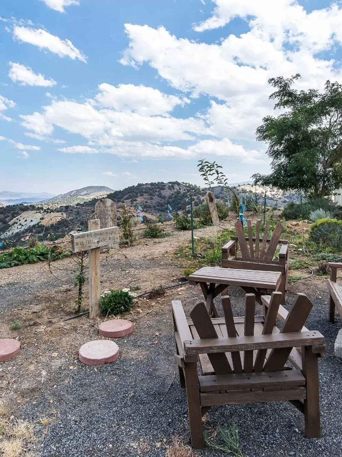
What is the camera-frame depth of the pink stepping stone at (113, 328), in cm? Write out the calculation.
Edges: (98, 327), (133, 327)
True size parallel to the image plane ~ 35.9 cm
Size in pixels = 133 - 98 = 35 px
Focal length ~ 320 px
Distance = focal length * true size / size in pixels = 320 * 35.9 / 35 = 328.2 cm
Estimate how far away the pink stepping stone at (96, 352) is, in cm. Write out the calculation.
Edges: (78, 352), (119, 352)
True size parallel to the image plane ~ 35.9 cm
Size in pixels = 119 - 78 = 41 px
Distance = focal length * true size / size in pixels = 320 * 35.9 / 41 = 280.2 cm
